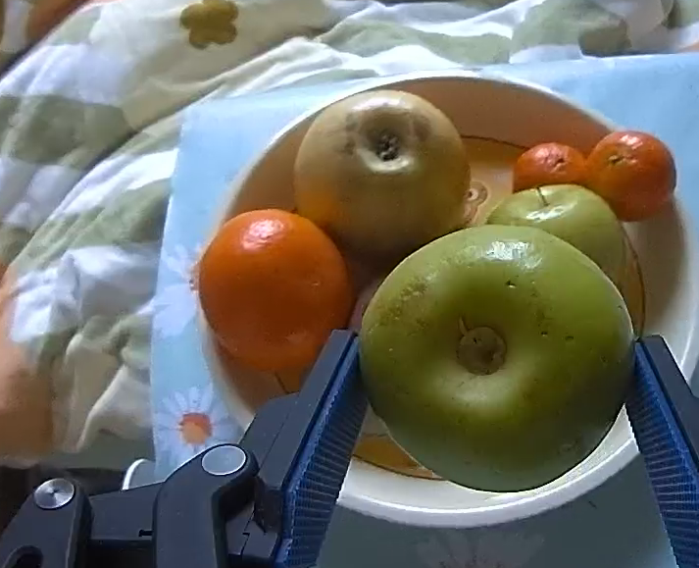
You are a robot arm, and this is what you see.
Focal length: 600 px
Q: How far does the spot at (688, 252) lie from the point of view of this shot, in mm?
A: 208 mm
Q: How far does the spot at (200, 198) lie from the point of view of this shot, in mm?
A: 302 mm
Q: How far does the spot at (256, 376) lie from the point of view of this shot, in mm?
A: 229 mm
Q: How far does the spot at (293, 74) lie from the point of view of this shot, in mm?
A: 581 mm
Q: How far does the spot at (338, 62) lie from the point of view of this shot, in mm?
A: 573 mm
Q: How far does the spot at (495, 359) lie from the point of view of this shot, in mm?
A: 97 mm
